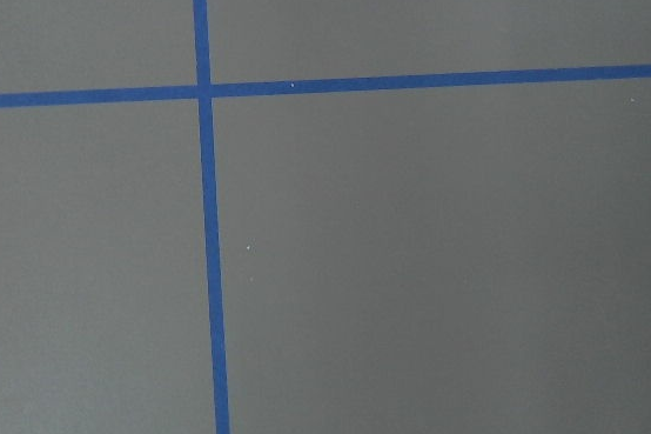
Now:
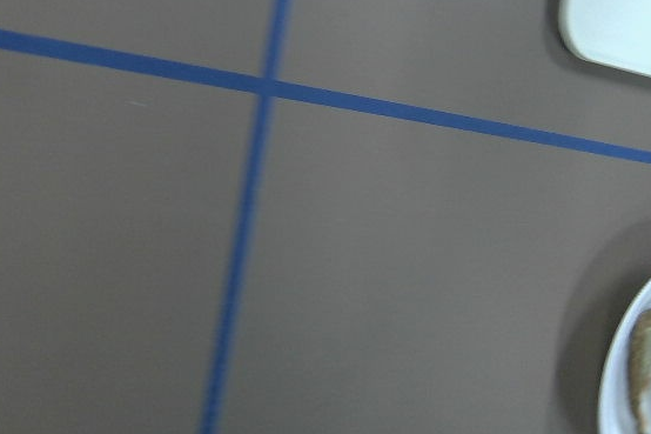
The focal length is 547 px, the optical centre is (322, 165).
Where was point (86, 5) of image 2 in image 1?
[583, 39]
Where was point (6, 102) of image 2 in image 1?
[548, 116]
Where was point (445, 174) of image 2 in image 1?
out of view
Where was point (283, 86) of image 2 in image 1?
out of view
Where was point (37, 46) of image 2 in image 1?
[559, 75]
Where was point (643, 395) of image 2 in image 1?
out of view
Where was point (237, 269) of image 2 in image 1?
out of view
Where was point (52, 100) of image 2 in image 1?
[574, 109]
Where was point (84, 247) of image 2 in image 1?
[611, 207]
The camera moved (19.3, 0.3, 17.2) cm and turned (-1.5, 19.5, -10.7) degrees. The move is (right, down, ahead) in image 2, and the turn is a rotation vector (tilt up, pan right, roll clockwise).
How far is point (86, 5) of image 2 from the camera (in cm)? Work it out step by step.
In image 1: (583, 39)
Lens distortion: small
Without the rotation = (583, 39) rotated by (1.5, -19.5, 10.7) degrees = (399, 67)
Disparity in x = 399 - 86 = 313 px
Pixels from centre = 399 - 322 = 77 px
Depth = (focal length * move right - pixels from centre * move ahead) / disparity = (547 * 19.3 - 77 * 17.2) / 313 = (10557.1 - 1324.4) / 313 = 9232.7 / 313 = 29.5 cm
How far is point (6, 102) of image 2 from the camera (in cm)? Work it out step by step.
In image 1: (548, 116)
Lens distortion: small
Without the rotation = (548, 116) rotated by (1.5, -19.5, 10.7) degrees = (357, 129)
Disparity in x = 357 - 6 = 351 px
Pixels from centre = 357 - 322 = 35 px
Depth = (focal length * move right - pixels from centre * move ahead) / disparity = (547 * 19.3 - 35 * 17.2) / 351 = (10557.1 - 602) / 351 = 9955.1 / 351 = 28.4 cm
